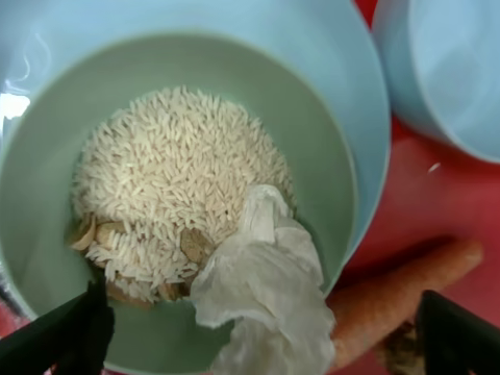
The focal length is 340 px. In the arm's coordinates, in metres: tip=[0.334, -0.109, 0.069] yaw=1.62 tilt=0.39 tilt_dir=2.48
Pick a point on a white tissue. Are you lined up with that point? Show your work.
White tissue: pixel (255, 285)
Going straight down, the gripper lands at: (244, 275)
Offset right in the image: about 0.003 m
Offset up in the image: about -0.002 m
Image right, in the arm's axes = (cos(yaw), sin(yaw)) = (cos(1.62), sin(1.62)) = (-0.049, 0.999)
Image up, in the arm's axes = (-sin(yaw), cos(yaw)) = (-0.999, -0.049)
Move = offset right * image right + offset up * image up = 0.003 * (-0.049, 0.999) + (-0.002) * (-0.999, -0.049) = (0.002, 0.003) m
New position = tip + move = (0.334, -0.109) + (0.002, 0.003) = (0.336, -0.106) m
Length of the move = sqrt(0.002^2 + 0.003^2) = 0.004 m
Lined up (within 0.02 m)? 0.004 < 0.02, so yes
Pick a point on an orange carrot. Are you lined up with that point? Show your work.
Orange carrot: pixel (373, 305)
Going straight down, the gripper lands at: (244, 275)
Offset right in the image: about 0.073 m
Offset up in the image: about -0.037 m
Image right, in the arm's axes = (cos(yaw), sin(yaw)) = (cos(1.62), sin(1.62)) = (-0.049, 0.999)
Image up, in the arm's axes = (-sin(yaw), cos(yaw)) = (-0.999, -0.049)
Move = offset right * image right + offset up * image up = 0.073 * (-0.049, 0.999) + (-0.037) * (-0.999, -0.049) = (0.033, 0.075) m
New position = tip + move = (0.334, -0.109) + (0.033, 0.075) = (0.367, -0.034) m
Length of the move = sqrt(0.033^2 + 0.075^2) = 0.082 m
Lined up (within 0.02 m)? 0.082 >= 0.02, so no
